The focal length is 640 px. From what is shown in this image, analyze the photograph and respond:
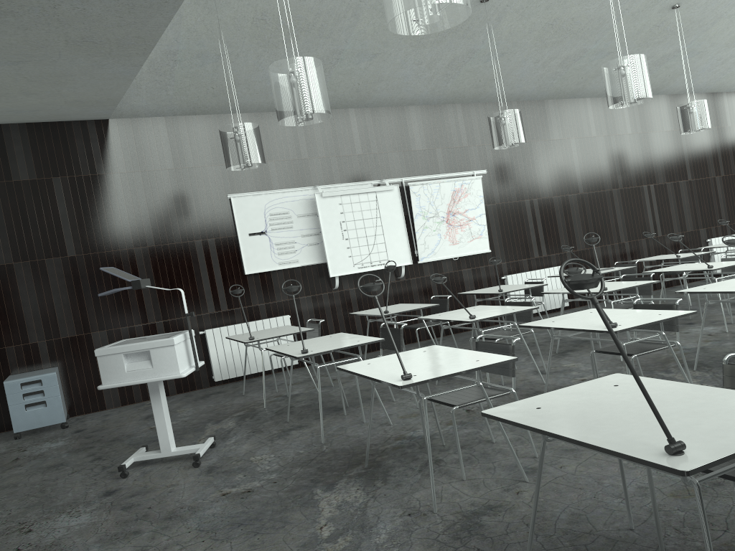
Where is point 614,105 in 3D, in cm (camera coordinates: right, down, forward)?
(218, -150, 561)

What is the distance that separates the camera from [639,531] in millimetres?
2664

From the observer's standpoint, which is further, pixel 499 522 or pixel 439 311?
pixel 439 311

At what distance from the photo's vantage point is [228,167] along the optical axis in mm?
5682

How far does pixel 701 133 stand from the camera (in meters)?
11.2

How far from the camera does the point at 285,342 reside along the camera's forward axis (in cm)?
791

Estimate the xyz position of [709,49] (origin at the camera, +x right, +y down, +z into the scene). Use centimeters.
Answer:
(521, -344, 970)

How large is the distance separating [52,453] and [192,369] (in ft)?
6.45

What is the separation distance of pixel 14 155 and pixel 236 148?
2.93m

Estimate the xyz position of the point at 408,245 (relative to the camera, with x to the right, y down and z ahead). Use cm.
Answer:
(54, -40, 848)

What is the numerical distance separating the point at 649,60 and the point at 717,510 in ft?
27.7

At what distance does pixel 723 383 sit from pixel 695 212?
9.67 m

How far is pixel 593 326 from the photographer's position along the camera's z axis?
393 centimetres

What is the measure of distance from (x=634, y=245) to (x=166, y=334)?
8.21m

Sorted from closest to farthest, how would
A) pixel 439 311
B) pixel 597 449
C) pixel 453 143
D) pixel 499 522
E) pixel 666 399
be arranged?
pixel 597 449 → pixel 666 399 → pixel 499 522 → pixel 439 311 → pixel 453 143

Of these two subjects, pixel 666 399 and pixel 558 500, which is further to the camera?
pixel 558 500

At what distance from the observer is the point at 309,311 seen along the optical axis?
8.13 m

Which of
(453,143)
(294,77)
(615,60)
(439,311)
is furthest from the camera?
(453,143)

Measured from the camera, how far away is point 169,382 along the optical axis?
24.3 ft

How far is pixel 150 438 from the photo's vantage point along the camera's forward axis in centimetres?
551

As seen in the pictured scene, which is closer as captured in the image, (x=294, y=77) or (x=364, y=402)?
(x=294, y=77)

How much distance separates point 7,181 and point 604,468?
6.49 metres

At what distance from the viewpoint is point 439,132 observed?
9053 mm
